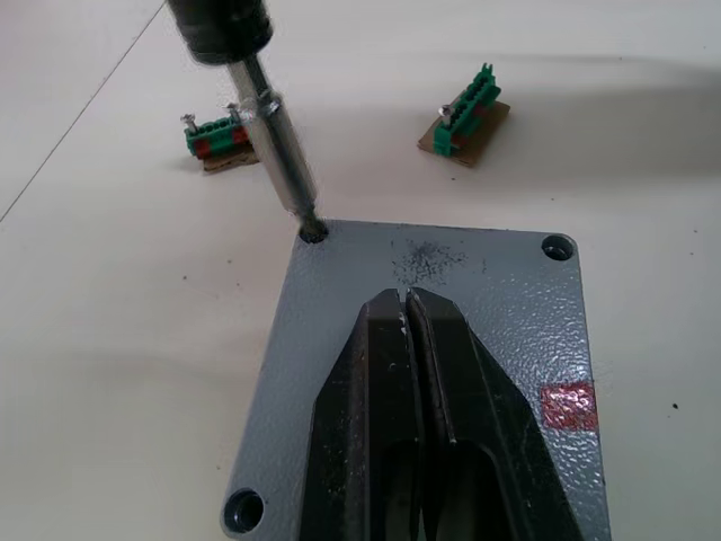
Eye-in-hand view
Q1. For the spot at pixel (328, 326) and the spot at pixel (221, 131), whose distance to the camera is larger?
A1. The spot at pixel (221, 131).

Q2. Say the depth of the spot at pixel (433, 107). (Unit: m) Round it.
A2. Roughly 0.22 m.

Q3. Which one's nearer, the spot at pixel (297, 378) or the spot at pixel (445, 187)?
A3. The spot at pixel (297, 378).

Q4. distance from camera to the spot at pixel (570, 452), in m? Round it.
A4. Roughly 0.09 m.

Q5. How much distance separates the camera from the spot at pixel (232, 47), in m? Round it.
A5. Roughly 0.08 m.

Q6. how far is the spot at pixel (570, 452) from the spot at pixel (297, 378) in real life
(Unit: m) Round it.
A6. Roughly 0.06 m.

